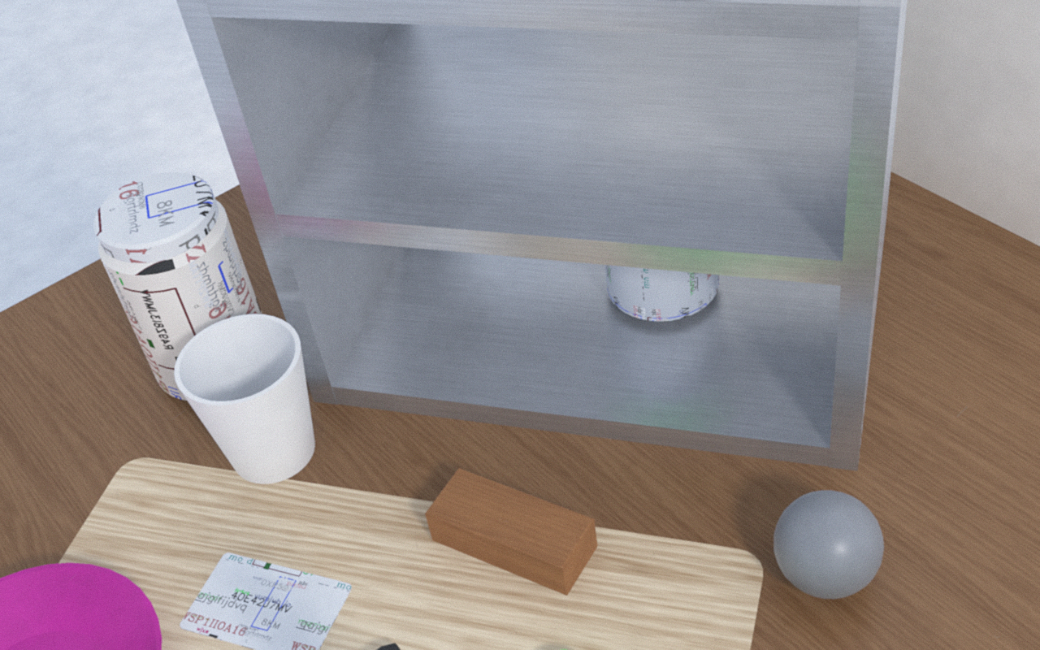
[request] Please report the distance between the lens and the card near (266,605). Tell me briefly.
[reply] 72.3cm from the camera.
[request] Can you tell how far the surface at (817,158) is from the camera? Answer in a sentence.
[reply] The camera is 69.9cm from the surface at (817,158).
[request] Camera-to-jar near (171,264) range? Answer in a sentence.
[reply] I'd estimate 76.7cm.
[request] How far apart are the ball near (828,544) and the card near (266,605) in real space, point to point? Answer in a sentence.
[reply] It's about 31.5cm.
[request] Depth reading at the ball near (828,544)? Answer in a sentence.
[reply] The depth is 64.6cm.
